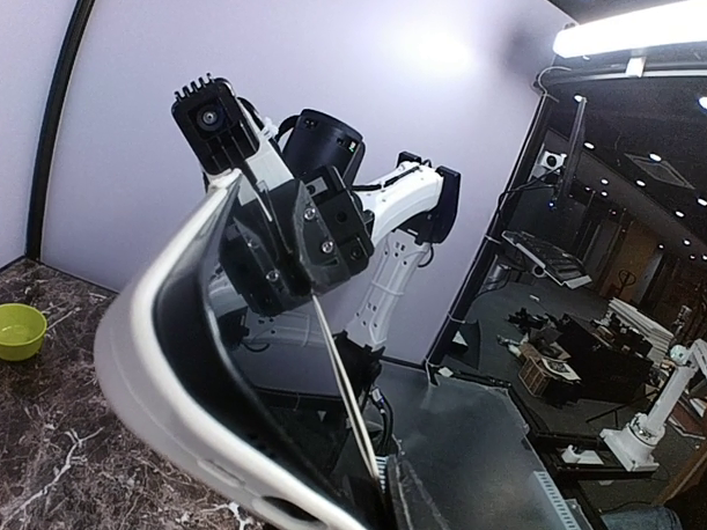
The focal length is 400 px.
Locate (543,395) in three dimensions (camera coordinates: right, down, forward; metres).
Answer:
(1.545, 1.051, 2.861)

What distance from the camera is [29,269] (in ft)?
2.141

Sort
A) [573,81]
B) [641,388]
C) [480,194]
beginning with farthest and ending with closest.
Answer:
[641,388]
[480,194]
[573,81]

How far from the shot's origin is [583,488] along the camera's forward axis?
0.660 m

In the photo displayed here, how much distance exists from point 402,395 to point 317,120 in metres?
0.656

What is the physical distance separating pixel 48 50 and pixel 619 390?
4.421 meters

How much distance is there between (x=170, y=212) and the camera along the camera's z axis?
0.773 m

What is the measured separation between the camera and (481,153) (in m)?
0.788

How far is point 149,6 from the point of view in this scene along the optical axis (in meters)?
0.620

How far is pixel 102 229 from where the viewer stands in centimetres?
76.9

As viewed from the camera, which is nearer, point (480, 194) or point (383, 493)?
point (383, 493)

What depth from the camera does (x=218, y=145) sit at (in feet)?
0.673

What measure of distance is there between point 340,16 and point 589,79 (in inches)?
18.84

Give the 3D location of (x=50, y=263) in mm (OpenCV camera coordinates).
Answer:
(-743, -6, 778)

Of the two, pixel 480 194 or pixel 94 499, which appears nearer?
pixel 94 499

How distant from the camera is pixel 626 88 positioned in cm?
48.9

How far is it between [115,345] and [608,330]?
4217 mm

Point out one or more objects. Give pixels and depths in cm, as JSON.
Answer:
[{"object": "green bowl", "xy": [13, 331], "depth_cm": 46.8}]
